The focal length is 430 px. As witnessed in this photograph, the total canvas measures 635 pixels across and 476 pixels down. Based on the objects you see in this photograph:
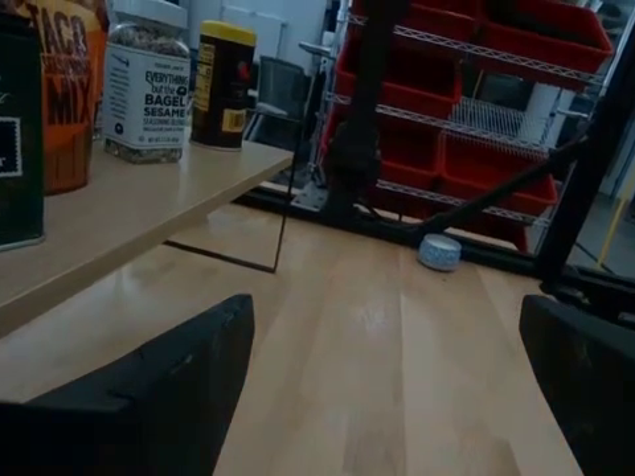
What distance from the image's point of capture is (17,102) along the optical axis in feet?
0.559

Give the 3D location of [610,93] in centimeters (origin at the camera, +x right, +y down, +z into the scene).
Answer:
(43.4, -21.5, 59.9)

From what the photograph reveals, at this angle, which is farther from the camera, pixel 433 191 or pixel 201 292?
pixel 433 191

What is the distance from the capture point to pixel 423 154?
7.248 ft

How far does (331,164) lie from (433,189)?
1562 millimetres

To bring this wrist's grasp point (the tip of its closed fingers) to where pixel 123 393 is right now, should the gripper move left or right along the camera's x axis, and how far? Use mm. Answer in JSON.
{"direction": "left", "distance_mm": 46}

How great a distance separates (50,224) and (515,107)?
2.865 m

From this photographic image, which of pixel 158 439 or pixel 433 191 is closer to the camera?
pixel 158 439

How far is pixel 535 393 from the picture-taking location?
1.293 feet

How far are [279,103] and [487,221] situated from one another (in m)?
2.309

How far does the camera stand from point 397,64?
2.156 m

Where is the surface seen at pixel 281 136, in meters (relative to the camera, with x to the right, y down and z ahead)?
(-0.263, -0.752, 3.224)

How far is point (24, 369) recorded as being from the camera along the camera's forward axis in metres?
0.312

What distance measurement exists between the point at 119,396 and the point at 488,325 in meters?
0.512

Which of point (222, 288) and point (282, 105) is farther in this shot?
point (282, 105)

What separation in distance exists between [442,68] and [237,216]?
5.993ft

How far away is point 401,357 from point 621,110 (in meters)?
0.514

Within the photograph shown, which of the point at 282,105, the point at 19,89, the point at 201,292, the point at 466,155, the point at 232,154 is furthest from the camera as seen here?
the point at 282,105

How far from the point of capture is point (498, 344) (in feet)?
1.543

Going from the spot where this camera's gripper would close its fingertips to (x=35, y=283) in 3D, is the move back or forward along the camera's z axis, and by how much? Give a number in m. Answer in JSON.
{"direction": "forward", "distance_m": 0.046}

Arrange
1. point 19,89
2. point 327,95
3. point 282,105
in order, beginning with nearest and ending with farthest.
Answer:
point 19,89
point 327,95
point 282,105

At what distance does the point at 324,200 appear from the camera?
77.9cm

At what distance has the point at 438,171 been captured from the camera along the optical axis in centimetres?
207.9

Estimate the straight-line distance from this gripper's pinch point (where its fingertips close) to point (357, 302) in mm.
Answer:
398

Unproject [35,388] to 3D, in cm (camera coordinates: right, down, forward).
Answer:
(-18.8, 10.0, 29.8)

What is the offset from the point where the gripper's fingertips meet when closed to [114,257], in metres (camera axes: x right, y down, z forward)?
(-0.105, -0.012, 0.080)

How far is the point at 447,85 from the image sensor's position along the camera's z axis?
7.028ft
